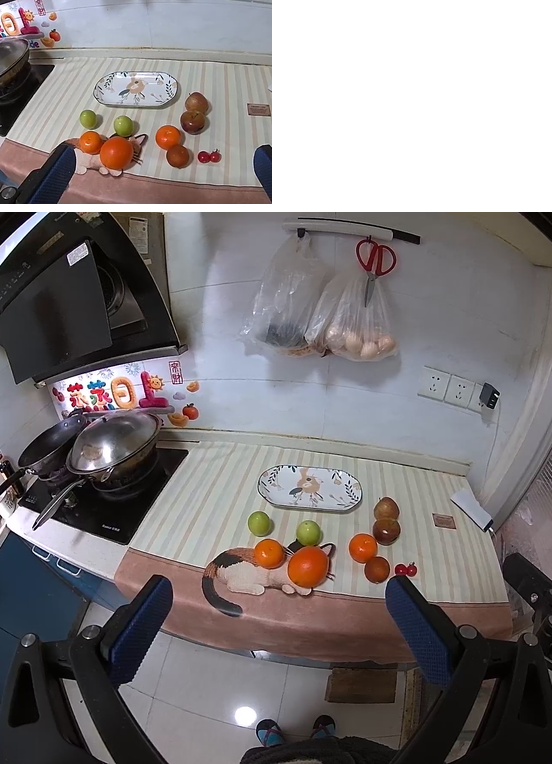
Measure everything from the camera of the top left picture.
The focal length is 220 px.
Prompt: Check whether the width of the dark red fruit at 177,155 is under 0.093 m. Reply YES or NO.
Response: YES

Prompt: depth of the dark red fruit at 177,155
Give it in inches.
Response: About 18.8 in.

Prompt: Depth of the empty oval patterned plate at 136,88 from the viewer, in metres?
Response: About 0.712 m from the camera.

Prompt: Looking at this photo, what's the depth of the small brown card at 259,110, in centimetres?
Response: Approximately 61.0 cm.

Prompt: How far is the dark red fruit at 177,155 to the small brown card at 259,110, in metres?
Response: They're about 0.302 m apart.

